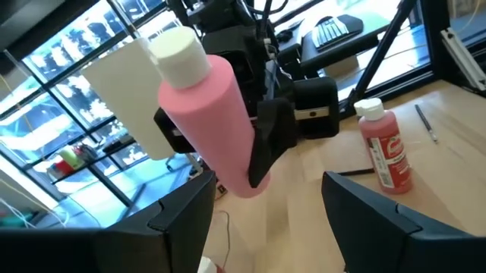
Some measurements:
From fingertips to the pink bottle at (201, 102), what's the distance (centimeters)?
5.6 cm
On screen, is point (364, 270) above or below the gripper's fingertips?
below
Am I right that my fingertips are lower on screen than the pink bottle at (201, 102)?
yes
